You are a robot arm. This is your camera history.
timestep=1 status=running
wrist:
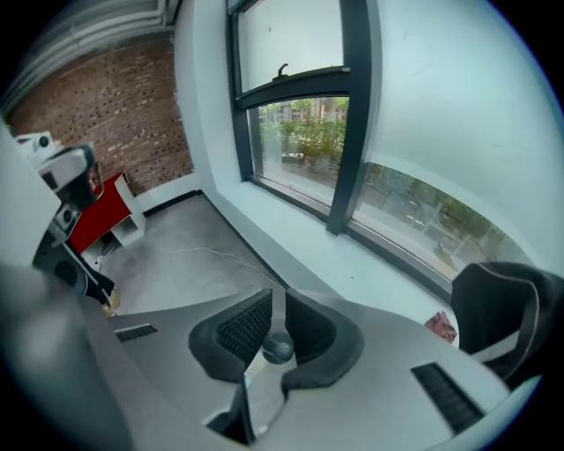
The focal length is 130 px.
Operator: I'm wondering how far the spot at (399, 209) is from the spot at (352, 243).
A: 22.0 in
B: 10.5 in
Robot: B
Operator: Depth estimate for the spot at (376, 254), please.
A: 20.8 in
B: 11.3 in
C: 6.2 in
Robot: A
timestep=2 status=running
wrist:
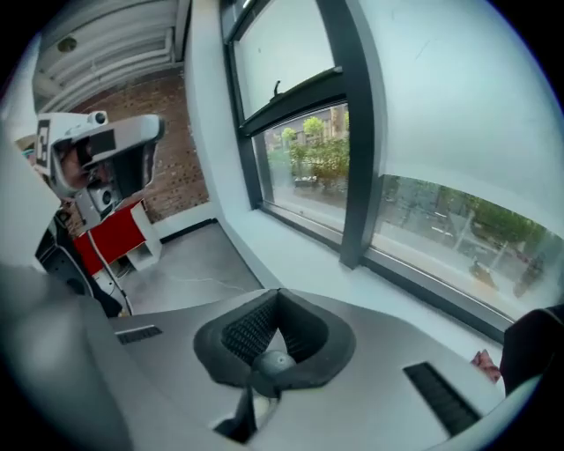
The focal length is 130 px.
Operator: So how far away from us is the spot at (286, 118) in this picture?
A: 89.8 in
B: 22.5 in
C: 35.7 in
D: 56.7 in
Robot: B
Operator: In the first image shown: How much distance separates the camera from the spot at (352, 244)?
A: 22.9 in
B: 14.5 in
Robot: A
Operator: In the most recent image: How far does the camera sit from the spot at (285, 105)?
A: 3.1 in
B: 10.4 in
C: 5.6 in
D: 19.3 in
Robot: D
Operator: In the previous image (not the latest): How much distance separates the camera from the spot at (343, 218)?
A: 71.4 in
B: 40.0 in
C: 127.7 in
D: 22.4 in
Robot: D
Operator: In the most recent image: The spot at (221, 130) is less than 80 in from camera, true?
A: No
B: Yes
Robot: B
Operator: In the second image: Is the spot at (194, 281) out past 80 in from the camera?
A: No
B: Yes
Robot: A
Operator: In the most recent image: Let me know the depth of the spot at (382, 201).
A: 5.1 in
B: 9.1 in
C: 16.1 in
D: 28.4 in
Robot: C
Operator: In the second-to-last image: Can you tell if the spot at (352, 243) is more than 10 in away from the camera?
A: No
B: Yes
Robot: B
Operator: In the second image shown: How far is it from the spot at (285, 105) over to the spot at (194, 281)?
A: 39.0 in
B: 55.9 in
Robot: B
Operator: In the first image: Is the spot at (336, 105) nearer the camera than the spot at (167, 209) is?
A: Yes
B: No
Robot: A
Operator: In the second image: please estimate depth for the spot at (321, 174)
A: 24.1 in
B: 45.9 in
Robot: A
